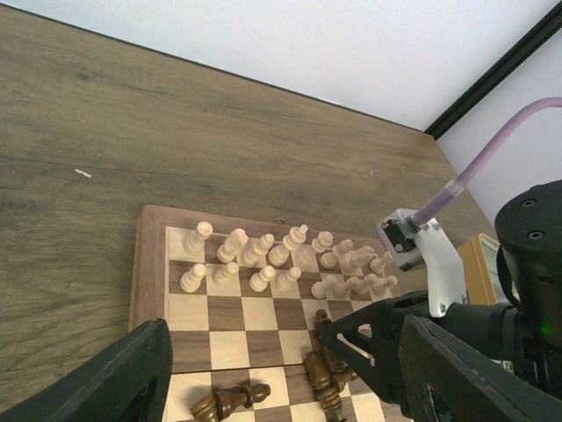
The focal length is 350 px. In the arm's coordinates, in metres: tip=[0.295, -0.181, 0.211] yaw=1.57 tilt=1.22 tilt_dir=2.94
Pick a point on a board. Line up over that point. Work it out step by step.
Board: pixel (233, 329)
Going straight down, the gripper lands: below the image
Error right in the image: about 0.046 m
Error up in the image: about 0.078 m
Image right, in the arm's axes = (cos(yaw), sin(yaw)) = (cos(1.57), sin(1.57)) = (0.001, 1.000)
Image up, in the arm's axes = (-sin(yaw), cos(yaw)) = (-1.000, 0.001)
Move = error right * image right + error up * image up = 0.046 * (0.001, 1.000) + 0.078 * (-1.000, 0.001) = (-0.078, 0.046) m
New position = tip + move = (0.295, -0.181) + (-0.078, 0.046) = (0.217, -0.135) m
Distance to move = sqrt((-0.078)^2 + 0.046^2) = 0.091 m
Already lined up (within 0.02 m)? 0.091 >= 0.02, so no
